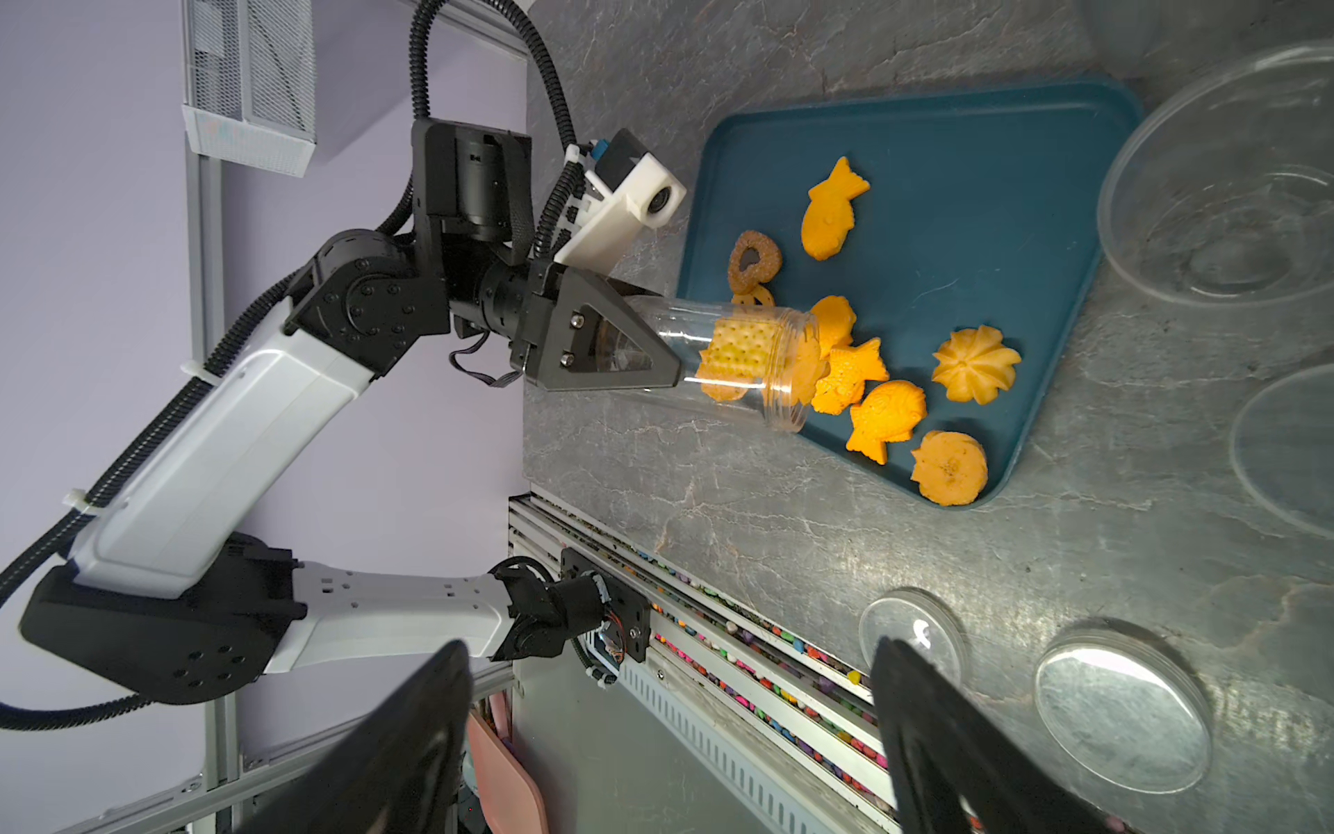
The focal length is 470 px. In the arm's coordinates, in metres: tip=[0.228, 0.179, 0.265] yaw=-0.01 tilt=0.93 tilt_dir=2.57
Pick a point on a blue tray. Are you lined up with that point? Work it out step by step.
Blue tray: at (970, 247)
Spot straight below the gripper: (1020, 494)
Error right in the image ~ -0.026 m
Error up in the image ~ 0.135 m
Image right, in the arm's axes = (cos(yaw), sin(yaw)) = (cos(-0.01), sin(-0.01)) = (1.000, -0.010)
Image up, in the arm's axes = (-sin(yaw), cos(yaw)) = (0.010, 1.000)
Move = error right * image right + error up * image up = -0.026 * (1.000, -0.010) + 0.135 * (0.010, 1.000) = (-0.025, 0.135) m
New position = tip + move = (0.228, 0.179) + (-0.025, 0.135) = (0.203, 0.314) m
Distance to move = sqrt((-0.025)**2 + 0.135**2) = 0.137 m
Lined up (within 0.02 m)? 0.137 >= 0.02, so no
